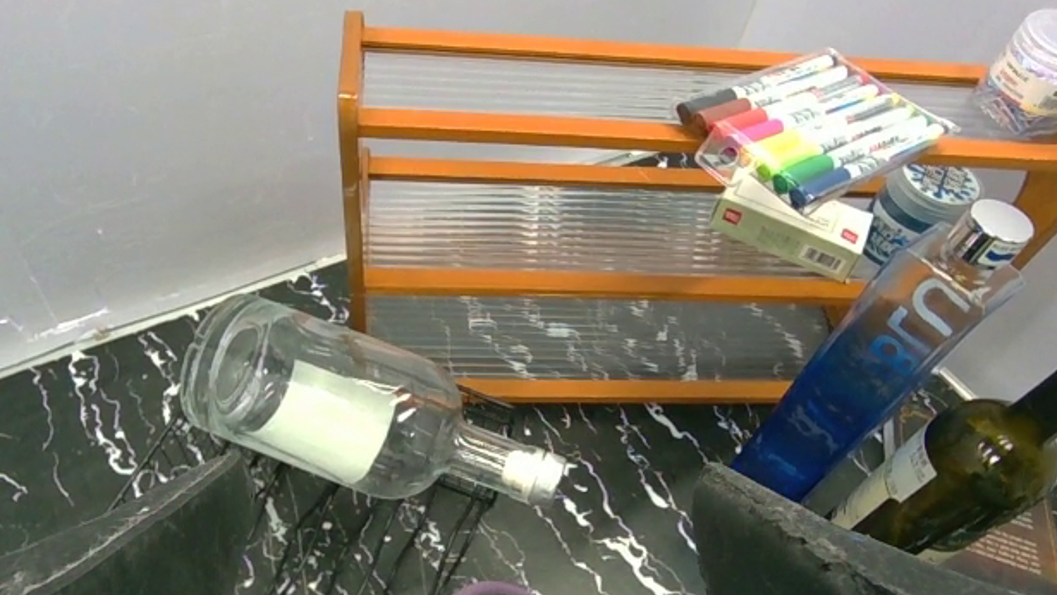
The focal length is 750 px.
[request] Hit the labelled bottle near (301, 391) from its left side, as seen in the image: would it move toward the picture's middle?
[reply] yes
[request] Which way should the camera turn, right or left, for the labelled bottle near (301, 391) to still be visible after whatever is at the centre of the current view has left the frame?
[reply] left
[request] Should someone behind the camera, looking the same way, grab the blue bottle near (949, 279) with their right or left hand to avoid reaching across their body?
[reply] right
